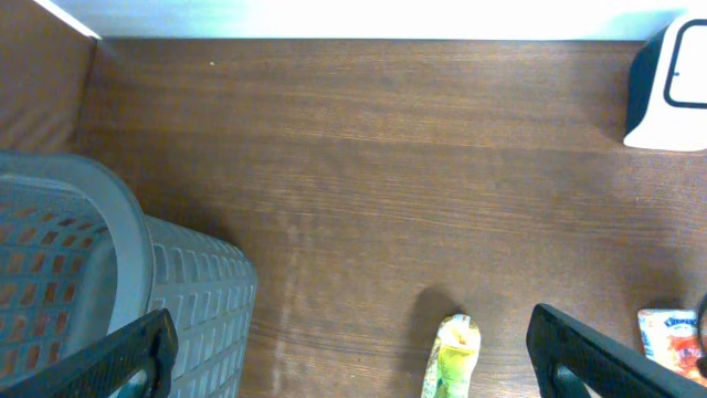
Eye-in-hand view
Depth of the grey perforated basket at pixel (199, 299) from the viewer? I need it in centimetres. I'd estimate 29.4 centimeters.
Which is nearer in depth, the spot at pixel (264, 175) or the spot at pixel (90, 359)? The spot at pixel (90, 359) is closer to the camera.
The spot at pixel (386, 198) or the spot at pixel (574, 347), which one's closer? It looks like the spot at pixel (574, 347) is nearer.
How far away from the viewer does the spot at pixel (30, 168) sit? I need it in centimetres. Depth: 22.0 centimeters.
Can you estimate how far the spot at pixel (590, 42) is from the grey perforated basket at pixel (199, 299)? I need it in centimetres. Somewhere around 54.7 centimeters.
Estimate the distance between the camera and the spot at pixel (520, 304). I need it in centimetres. Roughly 41.8 centimeters from the viewpoint.
